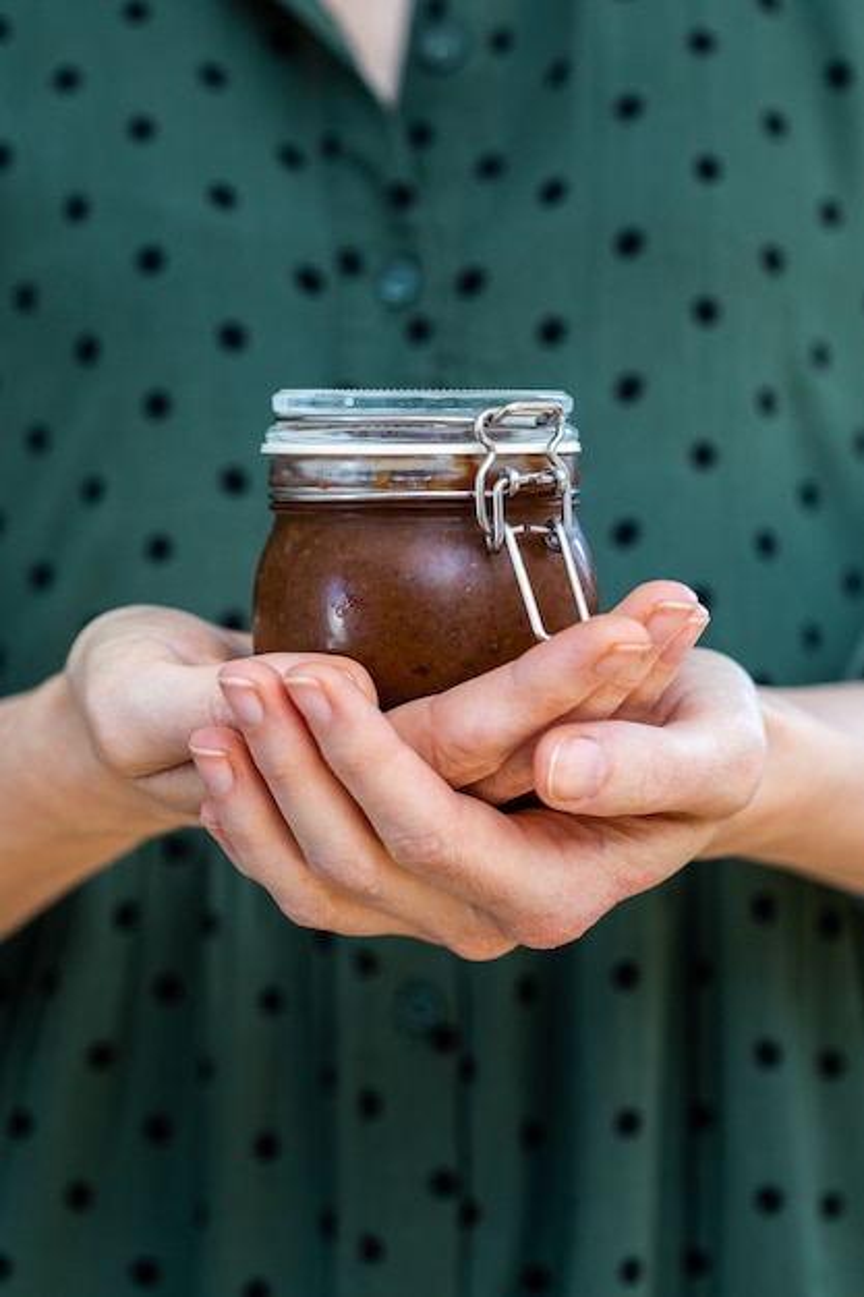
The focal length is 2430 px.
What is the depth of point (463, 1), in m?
0.766
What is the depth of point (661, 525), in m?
0.751
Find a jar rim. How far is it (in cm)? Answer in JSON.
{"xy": [415, 417], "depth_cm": 60.7}
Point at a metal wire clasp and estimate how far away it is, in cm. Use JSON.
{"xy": [512, 485], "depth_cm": 60.0}
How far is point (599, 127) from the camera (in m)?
0.757
